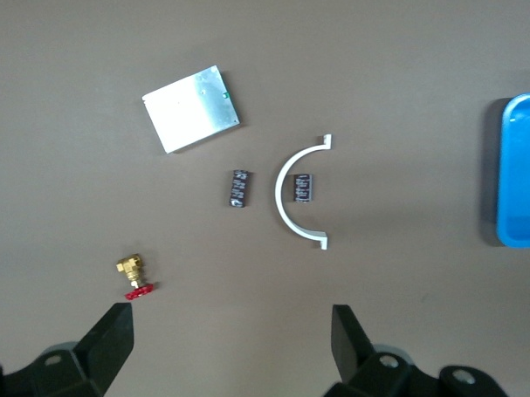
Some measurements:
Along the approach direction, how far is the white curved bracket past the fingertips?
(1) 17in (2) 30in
1

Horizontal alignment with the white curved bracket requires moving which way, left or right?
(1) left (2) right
2

